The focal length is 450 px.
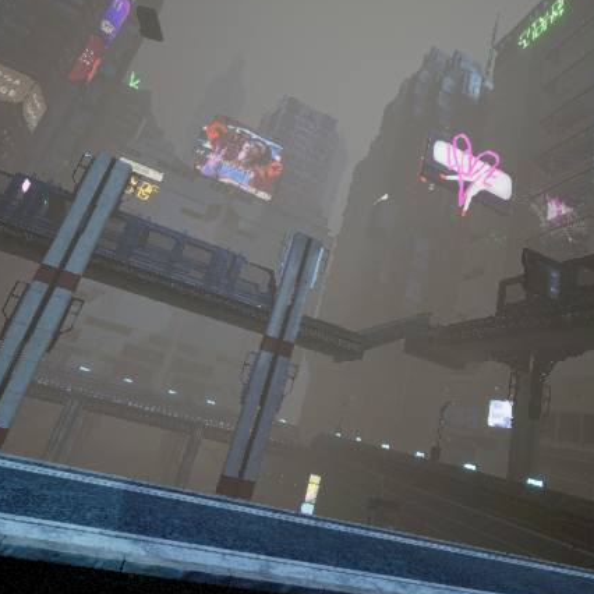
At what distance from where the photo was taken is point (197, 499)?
9.66m

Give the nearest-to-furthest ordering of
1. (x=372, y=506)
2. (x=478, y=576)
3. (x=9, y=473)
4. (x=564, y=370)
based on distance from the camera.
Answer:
(x=9, y=473) → (x=478, y=576) → (x=372, y=506) → (x=564, y=370)

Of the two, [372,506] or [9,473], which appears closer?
[9,473]

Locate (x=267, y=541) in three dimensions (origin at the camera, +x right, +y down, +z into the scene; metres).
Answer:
(-0.44, 4.02, 7.71)

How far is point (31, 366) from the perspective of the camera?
26.8 metres

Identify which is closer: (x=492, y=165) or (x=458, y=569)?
(x=458, y=569)

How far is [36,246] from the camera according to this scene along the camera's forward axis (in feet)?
96.5

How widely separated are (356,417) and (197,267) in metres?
50.0

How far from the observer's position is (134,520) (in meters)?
7.12

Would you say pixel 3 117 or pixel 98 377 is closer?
pixel 98 377

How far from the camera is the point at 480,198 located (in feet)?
180

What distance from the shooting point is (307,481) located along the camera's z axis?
51.9m

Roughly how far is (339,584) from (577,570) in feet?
35.0

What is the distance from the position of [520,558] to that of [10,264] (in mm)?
92535

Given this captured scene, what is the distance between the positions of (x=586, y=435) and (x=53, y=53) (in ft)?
318

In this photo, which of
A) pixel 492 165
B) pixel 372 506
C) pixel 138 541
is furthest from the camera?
pixel 492 165

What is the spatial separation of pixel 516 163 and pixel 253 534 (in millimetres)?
63234

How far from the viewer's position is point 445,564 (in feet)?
30.4

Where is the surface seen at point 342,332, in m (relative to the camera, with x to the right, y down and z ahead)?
(3.64, 2.63, 34.11)

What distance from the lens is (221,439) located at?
54971mm

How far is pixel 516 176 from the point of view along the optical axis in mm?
57172

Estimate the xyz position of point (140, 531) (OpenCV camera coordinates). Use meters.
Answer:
(-2.13, 3.24, 6.65)

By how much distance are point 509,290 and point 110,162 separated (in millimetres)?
44322
